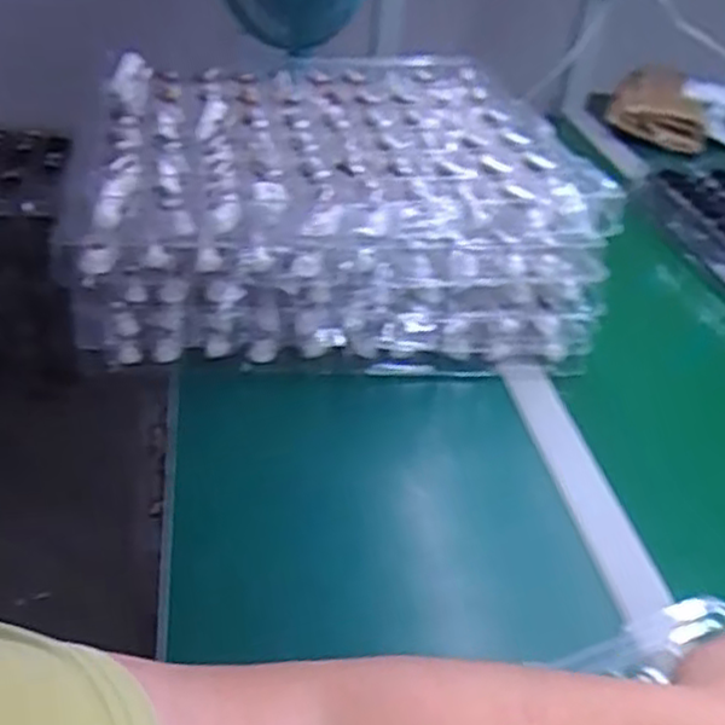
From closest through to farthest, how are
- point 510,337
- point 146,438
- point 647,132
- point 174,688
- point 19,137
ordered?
point 174,688
point 510,337
point 647,132
point 146,438
point 19,137

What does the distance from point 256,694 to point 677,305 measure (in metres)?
0.92

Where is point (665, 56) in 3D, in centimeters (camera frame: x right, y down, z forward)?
(46.7, -46.5, 138.4)

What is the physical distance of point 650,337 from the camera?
111.2 cm

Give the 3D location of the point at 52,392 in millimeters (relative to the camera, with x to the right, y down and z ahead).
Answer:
(-634, 64, 1716)

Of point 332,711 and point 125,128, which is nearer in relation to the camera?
point 332,711

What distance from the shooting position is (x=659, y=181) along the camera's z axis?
1.11m

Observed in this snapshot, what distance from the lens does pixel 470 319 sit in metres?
0.75

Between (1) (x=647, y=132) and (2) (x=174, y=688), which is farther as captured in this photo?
(1) (x=647, y=132)

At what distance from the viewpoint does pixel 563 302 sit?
0.76 meters

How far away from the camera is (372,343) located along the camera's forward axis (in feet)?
2.45

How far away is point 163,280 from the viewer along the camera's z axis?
0.70m

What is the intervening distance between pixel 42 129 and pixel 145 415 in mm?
651

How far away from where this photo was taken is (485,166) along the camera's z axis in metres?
0.80

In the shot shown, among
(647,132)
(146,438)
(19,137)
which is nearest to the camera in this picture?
(647,132)

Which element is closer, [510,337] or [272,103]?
[510,337]

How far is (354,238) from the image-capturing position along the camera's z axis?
2.301ft

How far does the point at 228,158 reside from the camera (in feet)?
2.65

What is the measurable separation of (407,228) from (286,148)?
0.18 m

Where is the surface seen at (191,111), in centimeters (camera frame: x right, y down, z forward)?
(-17.4, -25.0, 89.4)

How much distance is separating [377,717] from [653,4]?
124.9 centimetres

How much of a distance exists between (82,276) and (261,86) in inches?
15.41

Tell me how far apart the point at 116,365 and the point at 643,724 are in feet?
1.76
